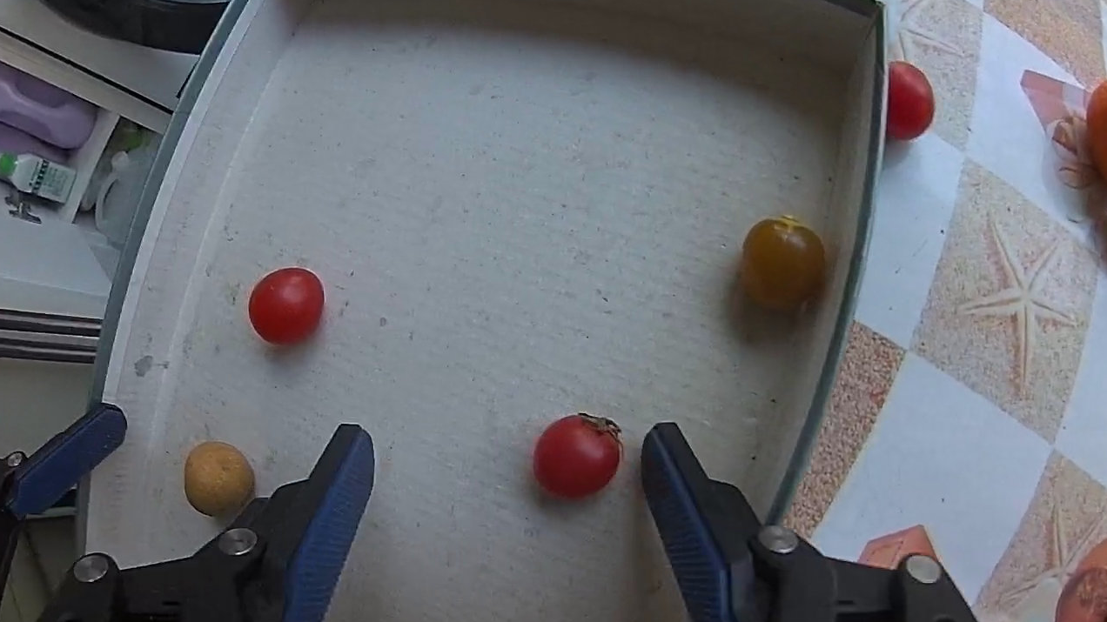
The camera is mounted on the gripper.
(1) To pan the camera from the tan round fruit located at (216, 469) toward the red cherry tomato located at (579, 450), which way should it turn, right or left?
1) left
2) right
Solution: 2)
(2) To drag the tan round fruit located at (216, 469) toward the middle of the image, which side of it do you hold, left or right?
1) right
2) left
Solution: 1)
